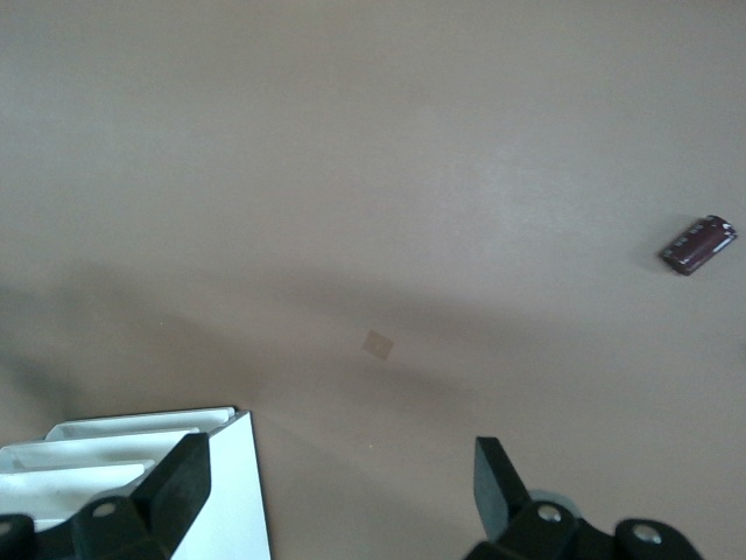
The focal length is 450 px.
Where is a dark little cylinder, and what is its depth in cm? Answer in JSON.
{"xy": [711, 232], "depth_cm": 39.2}
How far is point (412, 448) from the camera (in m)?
0.493
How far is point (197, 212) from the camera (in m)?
0.529
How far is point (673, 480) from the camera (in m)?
0.437
